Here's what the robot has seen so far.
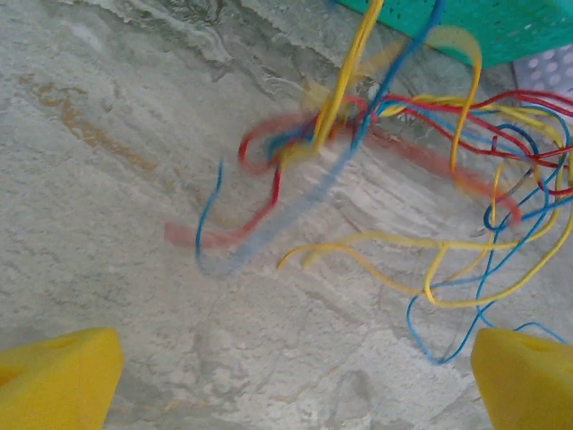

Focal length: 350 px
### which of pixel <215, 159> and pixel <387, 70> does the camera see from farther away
pixel <387, 70>

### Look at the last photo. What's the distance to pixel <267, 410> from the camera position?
around 18.8 centimetres

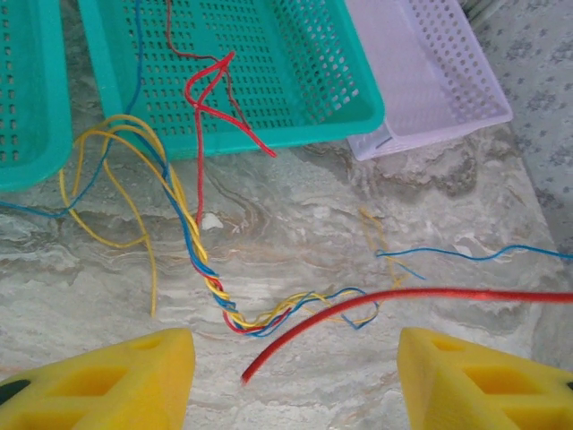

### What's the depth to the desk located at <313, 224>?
around 41.2 centimetres

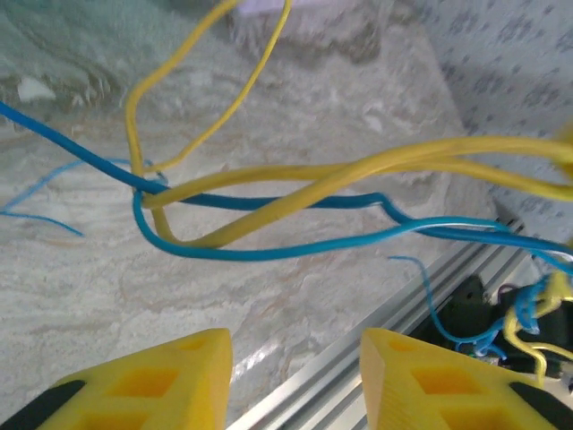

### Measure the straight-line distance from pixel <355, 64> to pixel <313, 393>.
around 39.7 centimetres

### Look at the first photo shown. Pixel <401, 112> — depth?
around 28.7 centimetres

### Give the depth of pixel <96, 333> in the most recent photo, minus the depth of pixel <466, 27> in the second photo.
-29.0 centimetres

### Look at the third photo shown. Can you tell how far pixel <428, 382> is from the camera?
around 7.0 centimetres

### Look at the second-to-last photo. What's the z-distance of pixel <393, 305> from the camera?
around 42.5 centimetres

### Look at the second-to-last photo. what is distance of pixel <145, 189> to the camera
around 34.4 centimetres

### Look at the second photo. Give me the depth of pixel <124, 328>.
around 30.2 centimetres

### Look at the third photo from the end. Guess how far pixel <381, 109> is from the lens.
around 27.6 centimetres

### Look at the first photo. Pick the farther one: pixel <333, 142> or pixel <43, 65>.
pixel <333, 142>

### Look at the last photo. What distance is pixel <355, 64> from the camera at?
around 46.6 centimetres

